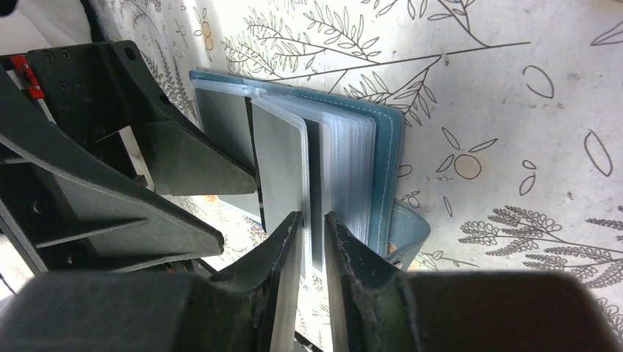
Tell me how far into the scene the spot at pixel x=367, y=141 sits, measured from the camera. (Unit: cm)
12.7

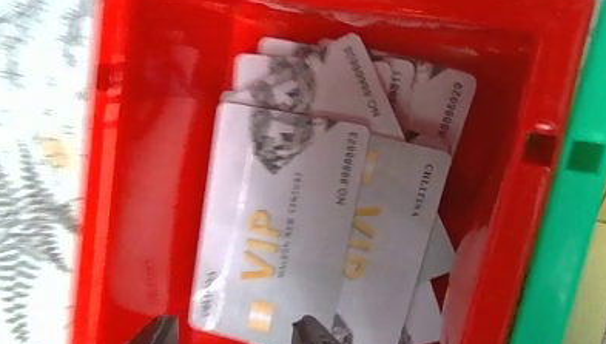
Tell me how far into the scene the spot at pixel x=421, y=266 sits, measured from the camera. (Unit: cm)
23.0

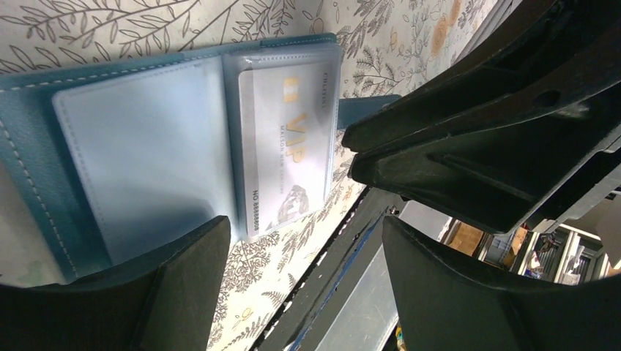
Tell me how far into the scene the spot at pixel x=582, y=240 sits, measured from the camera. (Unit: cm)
354.7

